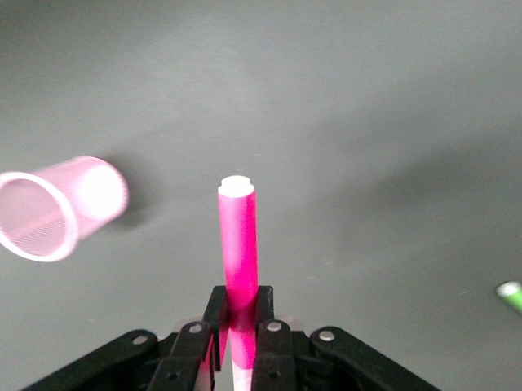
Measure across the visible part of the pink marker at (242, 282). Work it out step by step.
Real size: about 1.4 cm
Opposite edges: (226, 283), (257, 282)
Size in the image = sqrt((257 - 226)^2 + (283 - 282)^2) = 31 px
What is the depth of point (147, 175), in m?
0.372
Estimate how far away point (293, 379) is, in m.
0.085
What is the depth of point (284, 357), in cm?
9.4
